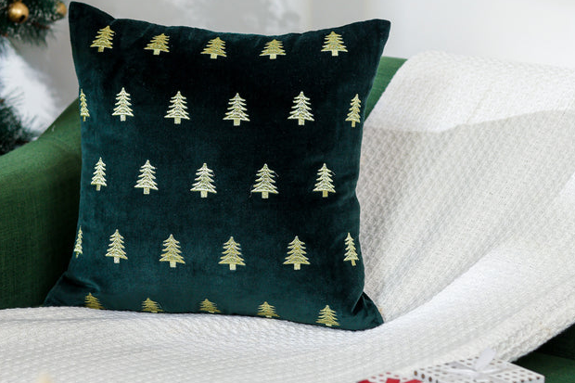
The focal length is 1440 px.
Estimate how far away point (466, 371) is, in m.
1.654
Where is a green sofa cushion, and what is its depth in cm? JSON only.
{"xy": [222, 170], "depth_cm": 199.4}
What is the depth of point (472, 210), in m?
2.063
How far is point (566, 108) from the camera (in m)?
2.092
